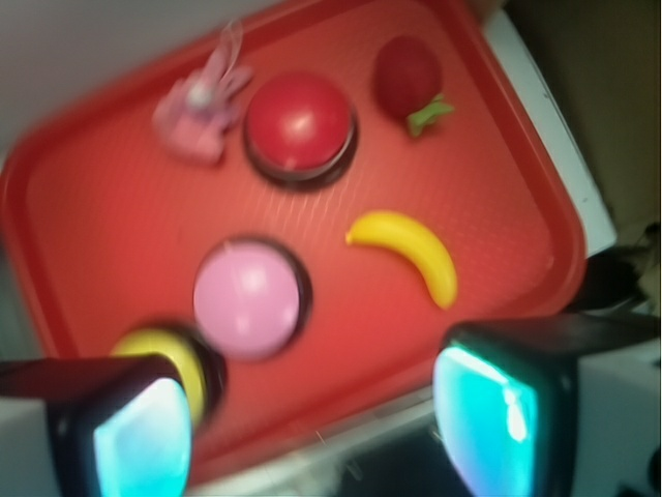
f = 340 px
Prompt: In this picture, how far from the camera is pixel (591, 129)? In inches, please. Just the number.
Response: 10.0

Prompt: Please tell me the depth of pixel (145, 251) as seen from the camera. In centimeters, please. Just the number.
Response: 26.5

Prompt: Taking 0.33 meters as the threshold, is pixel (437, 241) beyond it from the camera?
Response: nope

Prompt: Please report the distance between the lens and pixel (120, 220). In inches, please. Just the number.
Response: 10.5

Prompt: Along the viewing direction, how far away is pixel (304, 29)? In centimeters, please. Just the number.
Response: 27.2

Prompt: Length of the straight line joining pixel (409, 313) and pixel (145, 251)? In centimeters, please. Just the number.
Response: 21.0

